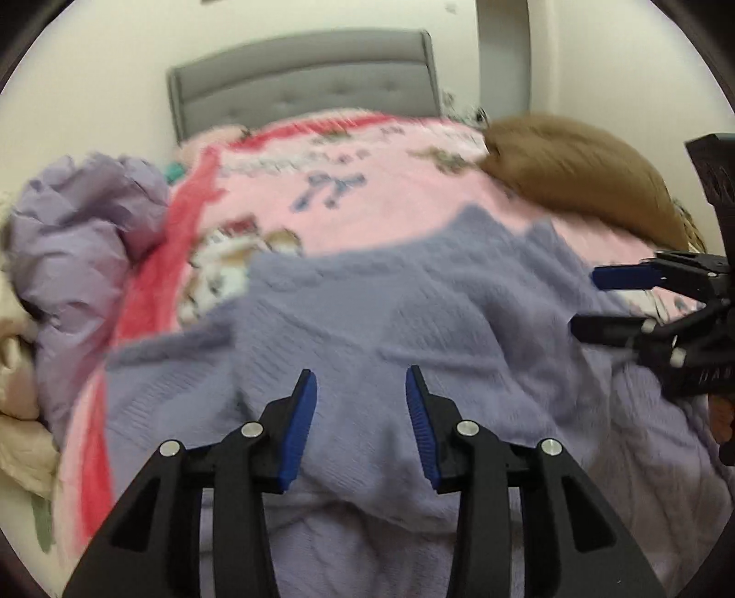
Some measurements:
**Question:** Can you tell how far the lavender sweater at (391, 313) is from the camera? Round it.
**Answer:** 19cm.

**Question:** I want to know how far the surface at (215, 273) is from the camera. Round it.
**Answer:** 32cm.

**Question:** What depth does the camera see the surface at (201, 439) at? Round it.
**Answer:** 15cm.

